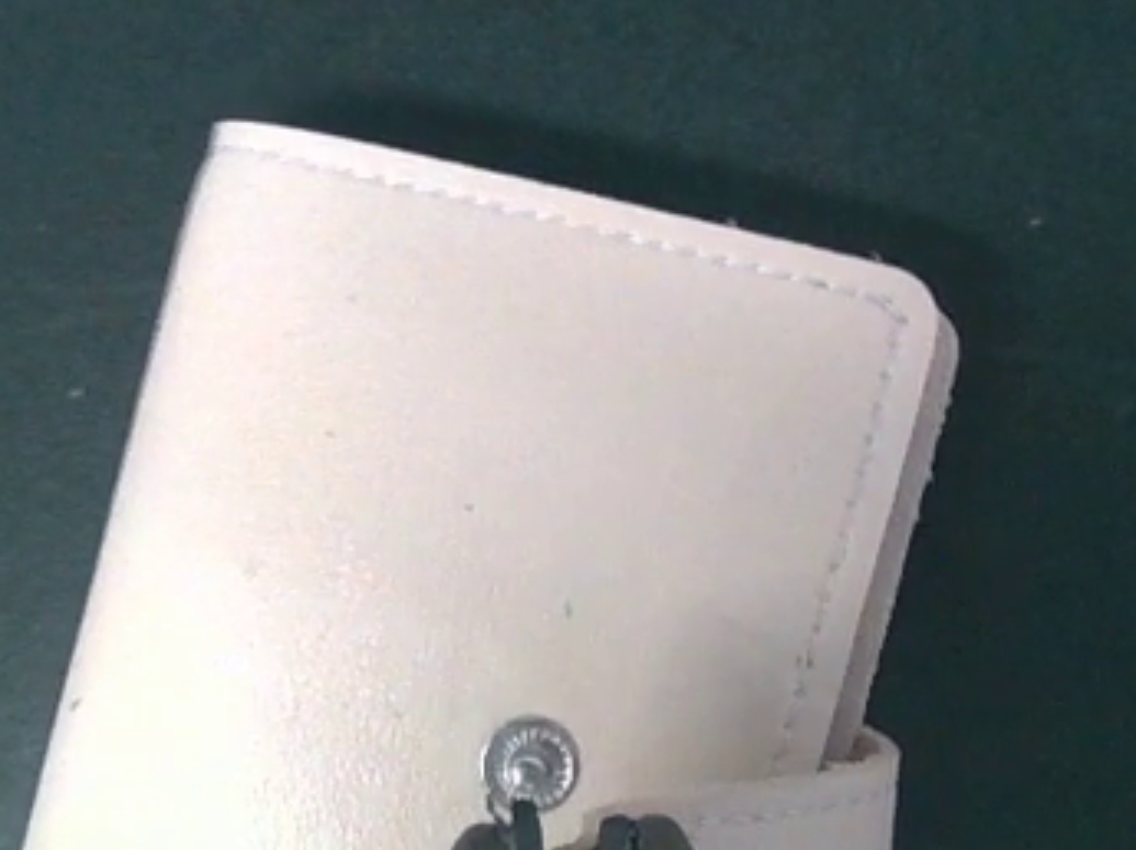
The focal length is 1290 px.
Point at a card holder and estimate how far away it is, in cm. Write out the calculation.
Location: (495, 453)
Edges: (78, 641), (889, 832)
Span in the image = sqrt((889 - 78)^2 + (832 - 641)^2) = 833 px
Real span ≈ 8.1 cm
Depth = focal length * real span / span in the image = 1290 * 8.1 / 833 = 12.5 cm
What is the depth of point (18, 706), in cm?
14.5
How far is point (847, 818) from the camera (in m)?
0.117
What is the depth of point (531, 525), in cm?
11.9
